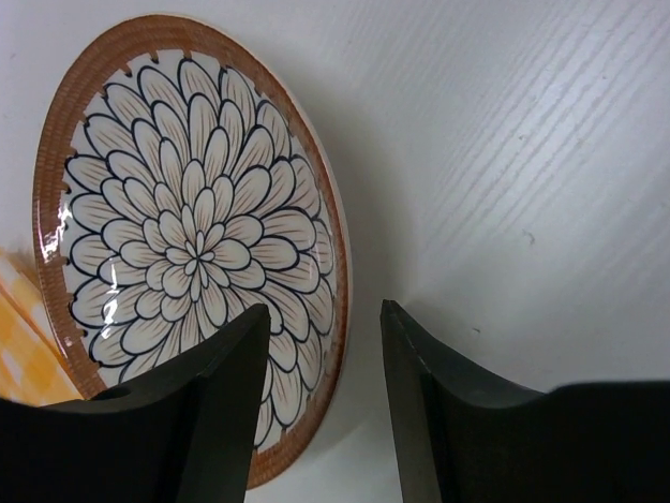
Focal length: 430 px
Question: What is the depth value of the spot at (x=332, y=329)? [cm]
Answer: 15.2

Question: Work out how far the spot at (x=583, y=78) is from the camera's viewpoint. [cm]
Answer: 12.7

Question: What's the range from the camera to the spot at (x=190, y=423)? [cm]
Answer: 7.2

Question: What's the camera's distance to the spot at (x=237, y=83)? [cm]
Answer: 16.2

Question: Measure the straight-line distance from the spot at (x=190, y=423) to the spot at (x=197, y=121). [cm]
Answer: 15.4

